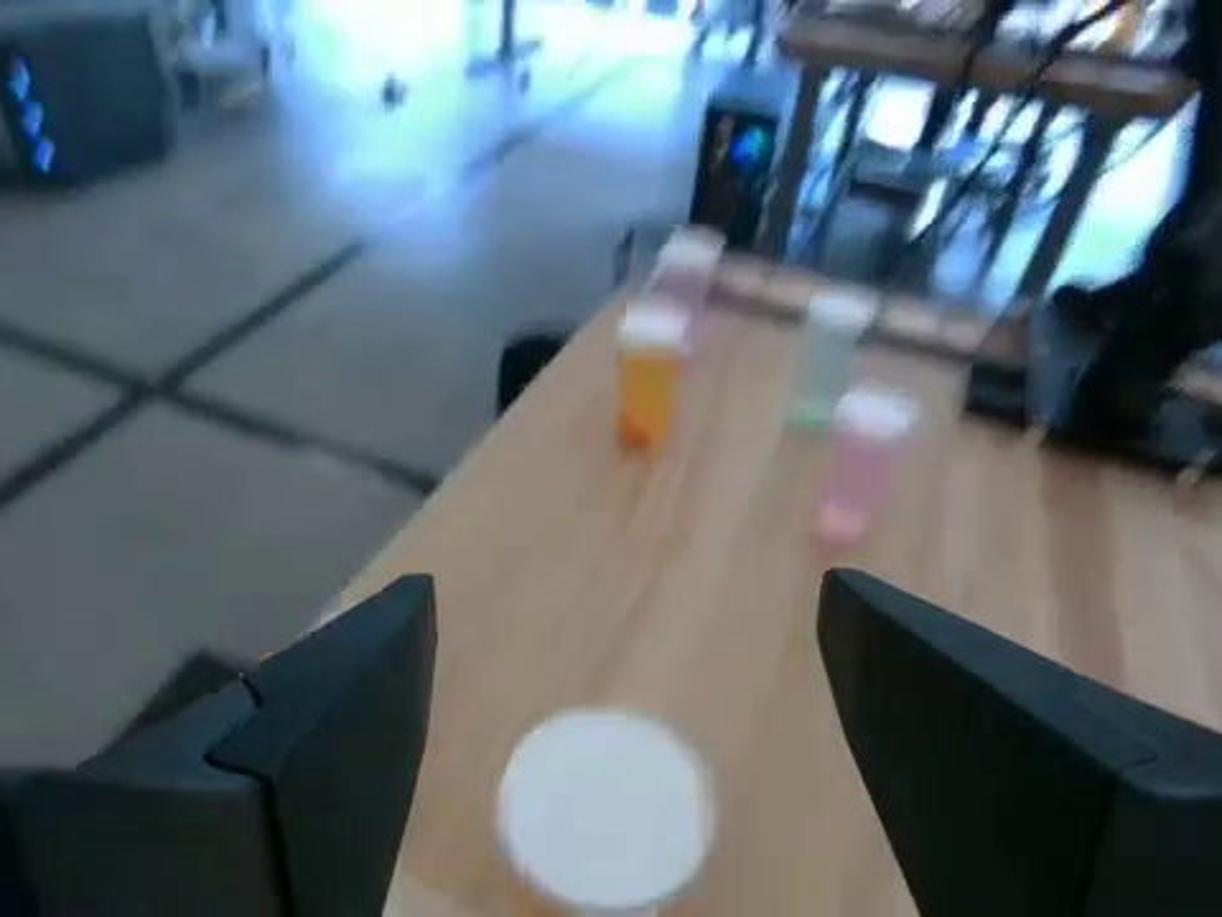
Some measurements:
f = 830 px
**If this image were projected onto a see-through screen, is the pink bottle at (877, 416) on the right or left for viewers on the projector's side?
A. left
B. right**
B

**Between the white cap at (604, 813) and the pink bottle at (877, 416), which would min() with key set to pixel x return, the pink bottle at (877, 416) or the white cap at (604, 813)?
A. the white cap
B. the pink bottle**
A

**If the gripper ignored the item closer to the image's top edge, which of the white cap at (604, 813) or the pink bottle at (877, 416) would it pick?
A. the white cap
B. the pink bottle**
A

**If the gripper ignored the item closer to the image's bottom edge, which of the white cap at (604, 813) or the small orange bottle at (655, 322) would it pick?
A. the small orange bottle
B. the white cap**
A

